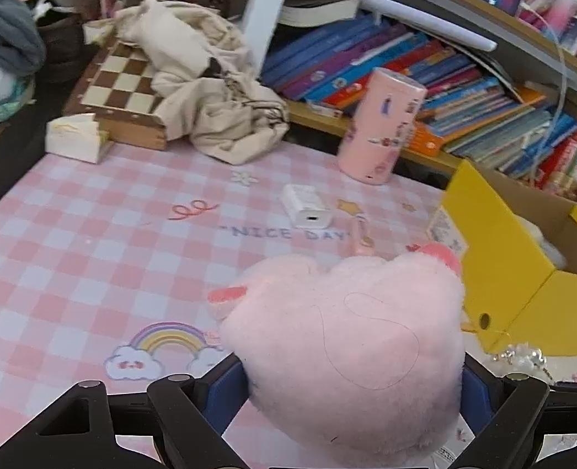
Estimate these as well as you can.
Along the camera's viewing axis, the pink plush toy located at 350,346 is 11.3 cm out.
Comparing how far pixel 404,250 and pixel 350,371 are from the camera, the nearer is pixel 350,371.
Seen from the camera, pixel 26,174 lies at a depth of 40.1 cm.
